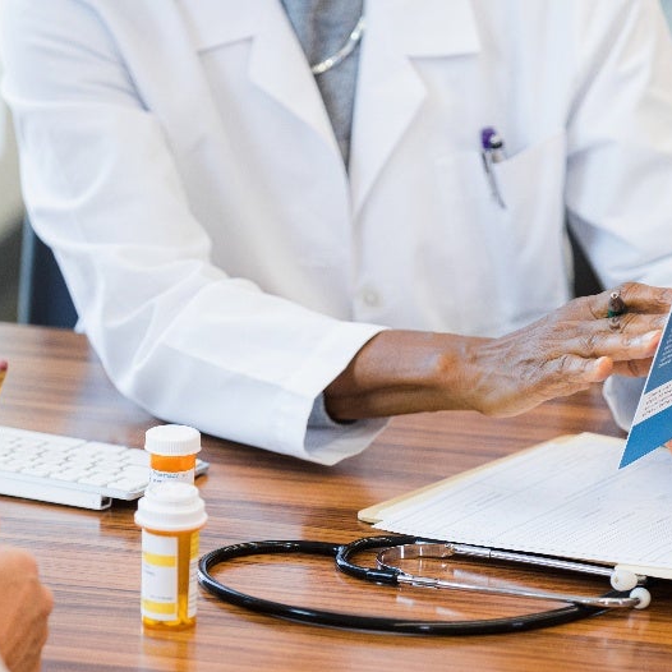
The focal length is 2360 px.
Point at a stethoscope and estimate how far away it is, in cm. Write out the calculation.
Position in the image: (404, 578)
Opposite edges: (197, 570), (649, 601)
Size in pixels = √((649 - 197)² + (601 - 570)²) = 453 px
Actual size ≈ 25.8 cm
Distance from the camera = focal length · actual size / size in pixels = 2360 · 25.8 / 453 = 134.4 cm
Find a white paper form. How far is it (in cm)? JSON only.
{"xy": [648, 511], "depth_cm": 143.5}
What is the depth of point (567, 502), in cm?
144.9
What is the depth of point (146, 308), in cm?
165.6
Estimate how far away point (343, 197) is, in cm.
183.5
